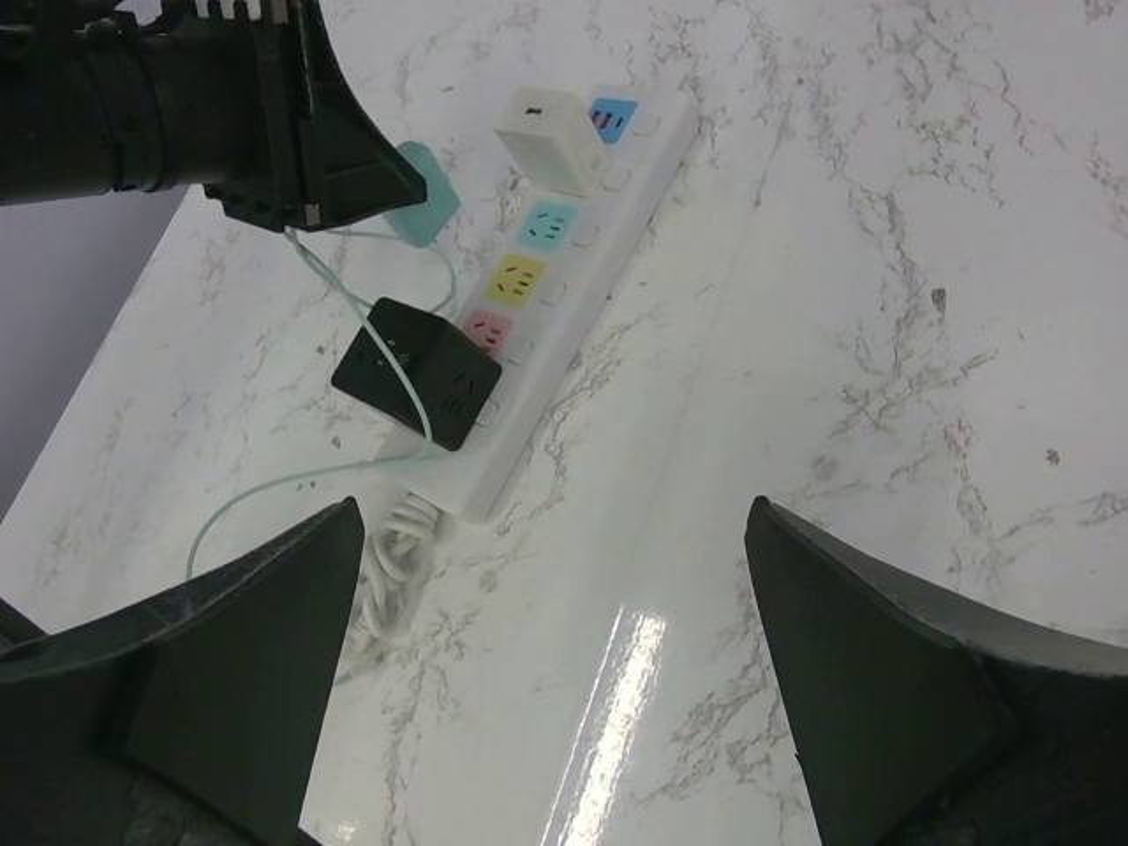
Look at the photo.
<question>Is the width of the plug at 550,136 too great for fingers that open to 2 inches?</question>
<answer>Yep</answer>
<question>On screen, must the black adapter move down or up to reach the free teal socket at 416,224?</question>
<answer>Up</answer>
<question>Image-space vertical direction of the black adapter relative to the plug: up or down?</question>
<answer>Down</answer>
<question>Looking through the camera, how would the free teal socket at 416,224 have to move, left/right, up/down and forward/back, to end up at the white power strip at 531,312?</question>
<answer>Right 2.6 inches, then down 1.9 inches, then forward 0.7 inches</answer>
